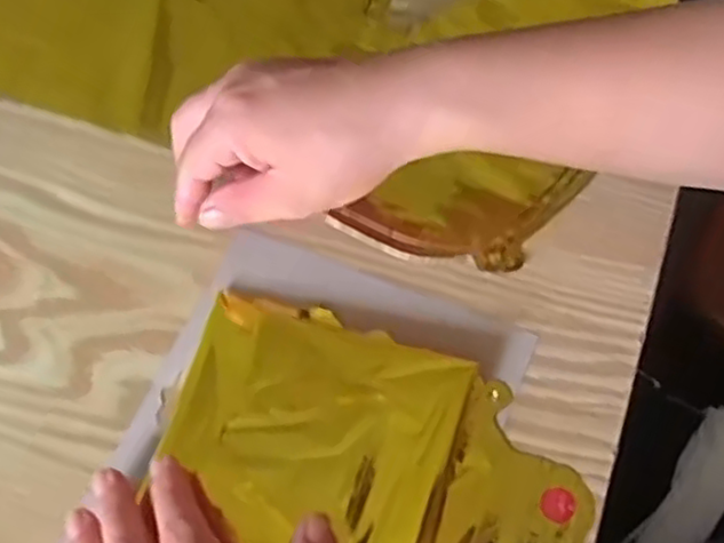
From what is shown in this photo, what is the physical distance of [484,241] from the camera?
1.342 feet

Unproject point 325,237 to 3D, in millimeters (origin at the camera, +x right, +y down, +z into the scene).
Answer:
(-19, -18, 415)

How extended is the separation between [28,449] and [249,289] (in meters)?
0.131

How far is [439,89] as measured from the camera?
323 millimetres

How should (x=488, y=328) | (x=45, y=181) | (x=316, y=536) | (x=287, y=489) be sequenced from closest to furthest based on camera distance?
(x=316, y=536) < (x=287, y=489) < (x=488, y=328) < (x=45, y=181)

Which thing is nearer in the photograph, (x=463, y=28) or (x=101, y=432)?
(x=101, y=432)

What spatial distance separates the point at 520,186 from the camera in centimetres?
42.4

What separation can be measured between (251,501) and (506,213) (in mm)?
195

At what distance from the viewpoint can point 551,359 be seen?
0.378 metres

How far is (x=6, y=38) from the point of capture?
1.599ft

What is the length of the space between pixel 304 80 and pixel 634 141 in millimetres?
139

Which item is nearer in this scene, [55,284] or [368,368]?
[368,368]

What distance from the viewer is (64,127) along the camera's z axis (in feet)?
1.506

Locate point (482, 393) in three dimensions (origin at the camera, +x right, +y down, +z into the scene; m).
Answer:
(0.057, 0.058, 0.370)

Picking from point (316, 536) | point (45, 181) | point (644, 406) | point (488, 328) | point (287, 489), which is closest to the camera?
point (316, 536)

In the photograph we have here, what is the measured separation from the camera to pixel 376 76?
0.331m

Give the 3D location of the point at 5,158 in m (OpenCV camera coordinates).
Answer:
(-0.201, -0.063, 0.454)

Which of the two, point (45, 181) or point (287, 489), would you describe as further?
point (45, 181)

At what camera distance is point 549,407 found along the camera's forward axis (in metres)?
0.368

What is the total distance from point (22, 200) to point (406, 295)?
0.719 feet

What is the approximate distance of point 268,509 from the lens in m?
0.348

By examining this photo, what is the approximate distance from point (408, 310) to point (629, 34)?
159 mm

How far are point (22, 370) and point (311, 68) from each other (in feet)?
0.682
